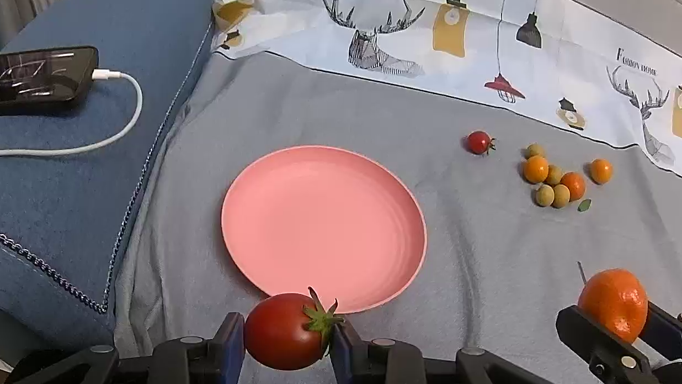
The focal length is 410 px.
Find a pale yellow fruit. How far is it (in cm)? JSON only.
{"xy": [562, 194], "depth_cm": 45.4}
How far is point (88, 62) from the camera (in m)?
0.287
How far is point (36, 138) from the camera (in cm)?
25.5
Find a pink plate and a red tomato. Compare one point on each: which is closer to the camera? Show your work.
Pink plate: pixel (320, 216), depth ~ 41.8 cm
Red tomato: pixel (289, 326), depth ~ 13.2 cm
Compare the depths: 13.2 < 41.8
Closer to the camera: red tomato
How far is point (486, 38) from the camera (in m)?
0.644
